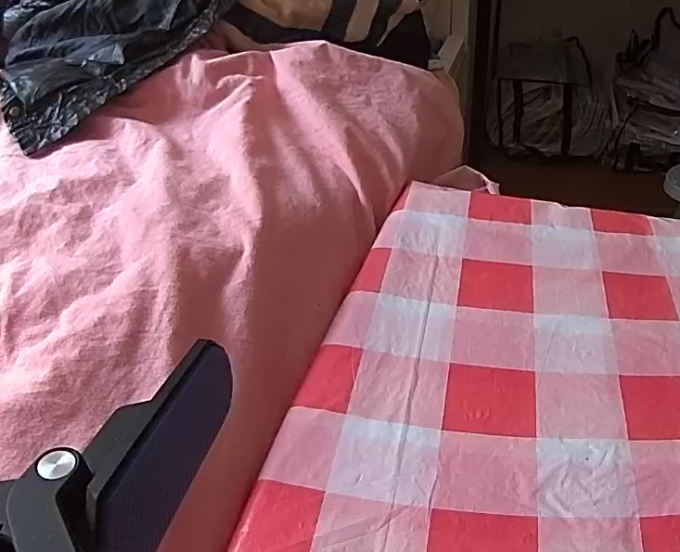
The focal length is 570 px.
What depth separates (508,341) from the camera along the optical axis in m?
0.37

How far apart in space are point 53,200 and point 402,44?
555mm

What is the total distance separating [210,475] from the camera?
0.962ft

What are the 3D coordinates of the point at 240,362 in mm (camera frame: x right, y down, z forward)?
(-61, 53, 342)

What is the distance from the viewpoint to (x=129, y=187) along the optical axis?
17.67 inches

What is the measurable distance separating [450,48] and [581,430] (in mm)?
808

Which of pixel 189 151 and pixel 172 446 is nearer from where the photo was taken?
pixel 172 446

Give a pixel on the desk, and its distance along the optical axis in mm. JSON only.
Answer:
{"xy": [583, 445], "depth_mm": 302}

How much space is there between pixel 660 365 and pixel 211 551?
0.30 meters

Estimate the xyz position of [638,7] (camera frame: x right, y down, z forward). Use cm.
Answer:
(82.6, -74.7, 132.0)

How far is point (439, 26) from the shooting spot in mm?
994

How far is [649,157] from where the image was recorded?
1.29 metres

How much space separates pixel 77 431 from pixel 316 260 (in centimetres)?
21.8

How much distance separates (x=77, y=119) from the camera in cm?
50.8

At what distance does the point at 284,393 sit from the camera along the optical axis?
350 millimetres

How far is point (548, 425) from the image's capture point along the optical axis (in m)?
0.32

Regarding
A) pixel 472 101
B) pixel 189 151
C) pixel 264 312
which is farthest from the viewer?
pixel 472 101

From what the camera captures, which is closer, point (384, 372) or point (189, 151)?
point (384, 372)
